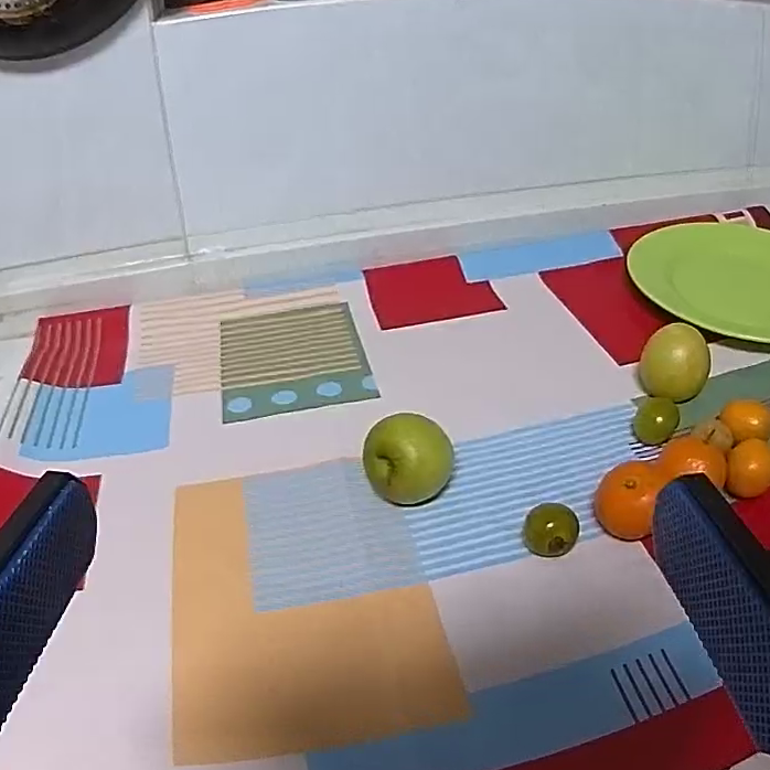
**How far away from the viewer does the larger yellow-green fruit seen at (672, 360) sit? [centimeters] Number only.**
40.2

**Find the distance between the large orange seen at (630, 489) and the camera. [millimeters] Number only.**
309

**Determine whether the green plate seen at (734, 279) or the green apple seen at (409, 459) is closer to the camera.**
green apple

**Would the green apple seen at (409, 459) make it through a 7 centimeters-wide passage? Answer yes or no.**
Yes.

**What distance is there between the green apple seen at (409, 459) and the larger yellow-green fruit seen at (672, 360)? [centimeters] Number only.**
18.7

